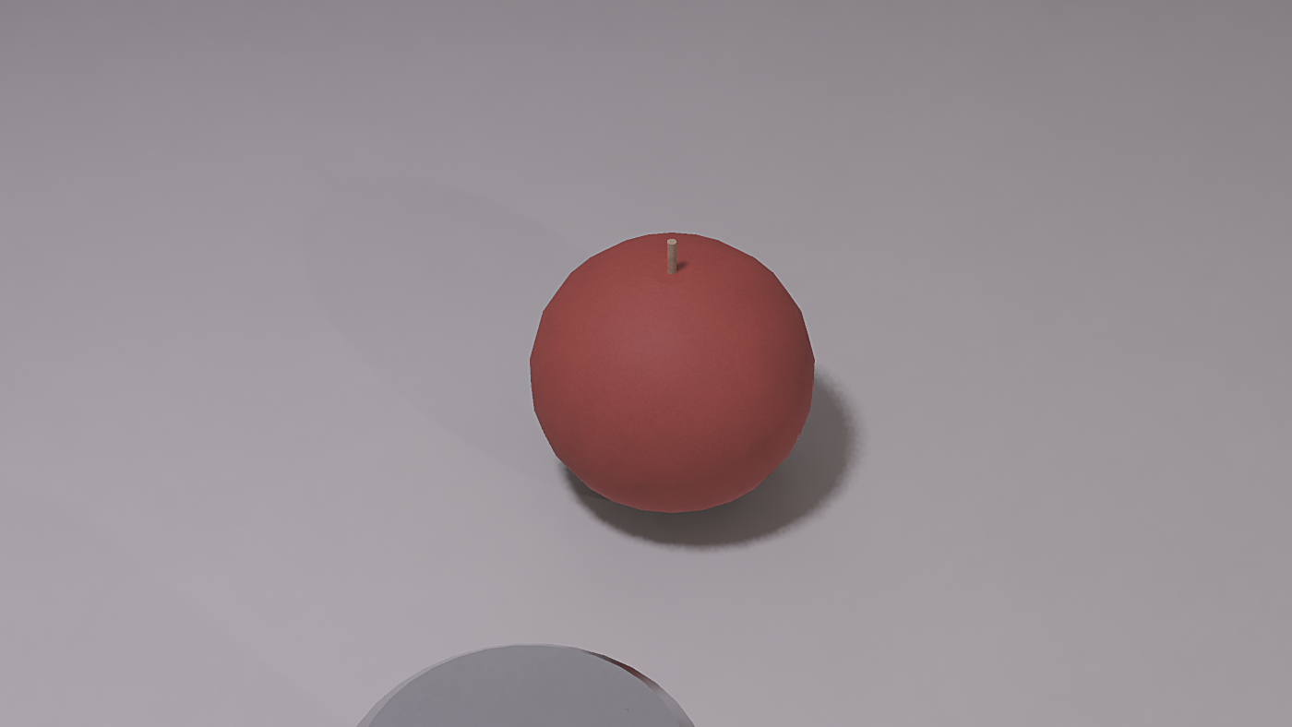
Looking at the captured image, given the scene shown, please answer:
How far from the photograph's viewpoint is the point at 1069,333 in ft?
2.316

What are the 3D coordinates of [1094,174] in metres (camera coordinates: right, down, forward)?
(0.150, -0.063, 0.766)

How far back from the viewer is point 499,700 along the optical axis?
457mm

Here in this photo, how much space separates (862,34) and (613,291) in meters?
0.255

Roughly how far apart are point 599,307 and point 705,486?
0.056m

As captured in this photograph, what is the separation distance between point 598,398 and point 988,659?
0.409 feet

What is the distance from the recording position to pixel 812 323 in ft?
2.332

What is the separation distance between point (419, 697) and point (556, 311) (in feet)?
0.609

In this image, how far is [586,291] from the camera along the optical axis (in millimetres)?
618

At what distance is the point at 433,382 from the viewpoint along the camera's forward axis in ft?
2.270

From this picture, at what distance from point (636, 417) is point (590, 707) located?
0.516 feet

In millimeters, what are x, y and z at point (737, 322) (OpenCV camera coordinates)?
(24, -11, 608)

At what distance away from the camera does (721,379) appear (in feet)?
1.976

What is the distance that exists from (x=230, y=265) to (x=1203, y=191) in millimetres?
320

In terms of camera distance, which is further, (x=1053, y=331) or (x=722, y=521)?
(x=1053, y=331)

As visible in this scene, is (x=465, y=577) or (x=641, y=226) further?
(x=641, y=226)

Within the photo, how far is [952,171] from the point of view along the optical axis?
76.9 cm

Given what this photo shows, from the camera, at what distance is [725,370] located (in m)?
0.603

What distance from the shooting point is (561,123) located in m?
0.791

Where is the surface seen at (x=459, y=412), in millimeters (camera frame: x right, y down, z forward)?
(-56, 15, 682)

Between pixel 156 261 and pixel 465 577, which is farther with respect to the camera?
pixel 156 261
